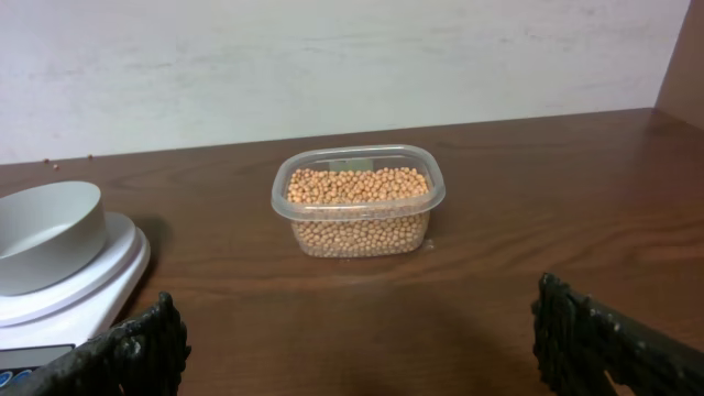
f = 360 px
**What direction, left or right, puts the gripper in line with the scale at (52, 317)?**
left

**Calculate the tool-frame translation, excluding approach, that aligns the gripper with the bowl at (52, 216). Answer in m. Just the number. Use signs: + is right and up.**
[-0.298, -0.094]

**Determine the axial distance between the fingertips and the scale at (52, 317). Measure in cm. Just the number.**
14.5

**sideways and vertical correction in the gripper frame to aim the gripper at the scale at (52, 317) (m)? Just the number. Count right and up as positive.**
[-0.240, -0.136]

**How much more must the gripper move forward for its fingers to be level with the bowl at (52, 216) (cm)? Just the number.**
23.9

